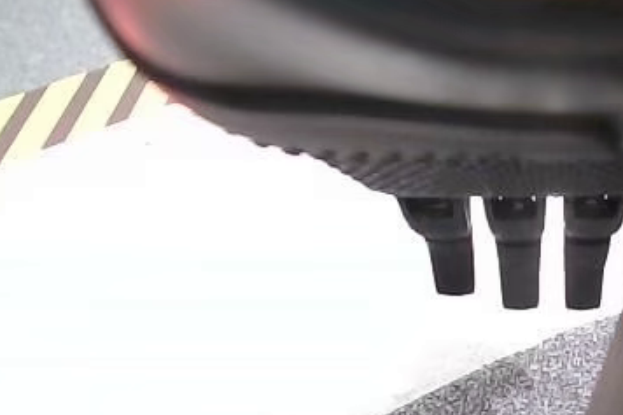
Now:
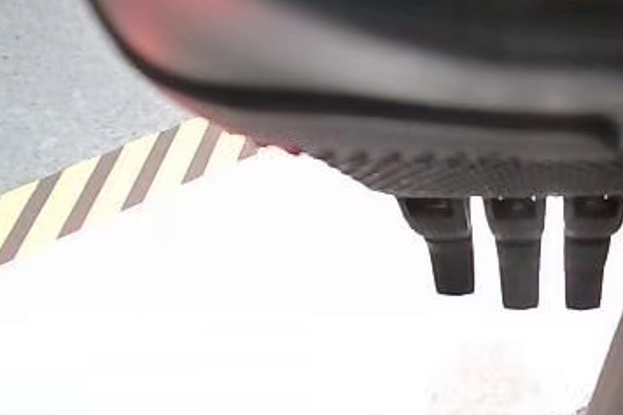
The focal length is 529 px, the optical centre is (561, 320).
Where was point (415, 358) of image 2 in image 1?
[389, 281]
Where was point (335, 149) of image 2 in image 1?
on the gripper
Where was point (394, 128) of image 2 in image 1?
on the gripper
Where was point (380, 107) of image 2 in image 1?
on the gripper
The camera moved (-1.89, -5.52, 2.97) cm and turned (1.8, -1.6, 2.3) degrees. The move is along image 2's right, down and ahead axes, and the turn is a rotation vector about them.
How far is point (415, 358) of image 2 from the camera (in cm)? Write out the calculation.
Match in image 1: (389, 281)
Lens distortion: small
With the camera's turn undone = (389, 281) rotated by (-1.8, 1.6, -2.3) degrees = (404, 305)
Parallax in y = 305 - 358 = -53 px
Pixels from centre = 305 - 320 = -15 px
Depth = (focal length * move down - pixels from centre * move ahead) / parallax = (529 * (-5.52) - (-15) * 2.97) / (-53) = (-2920.08 - (-44.55)) / (-53) = -2875.53 / (-53) = 54.3 cm
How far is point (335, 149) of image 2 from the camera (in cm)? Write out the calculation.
Match in image 1: it moves with the camera, so can't triangulate
Estimated depth ~ 6.7 cm
